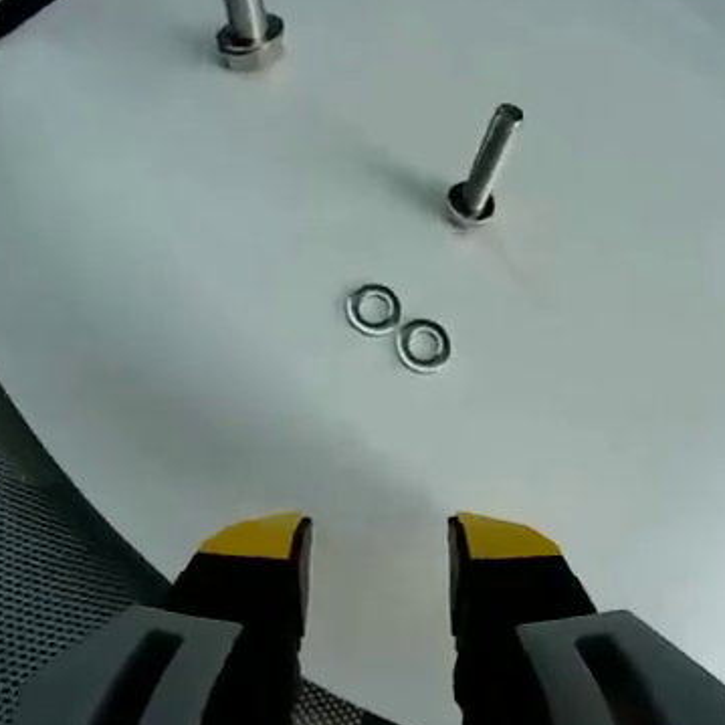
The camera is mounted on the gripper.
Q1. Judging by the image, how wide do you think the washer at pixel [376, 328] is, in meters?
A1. I'd estimate 0.020 m.

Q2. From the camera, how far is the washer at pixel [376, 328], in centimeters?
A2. 15.4 cm.

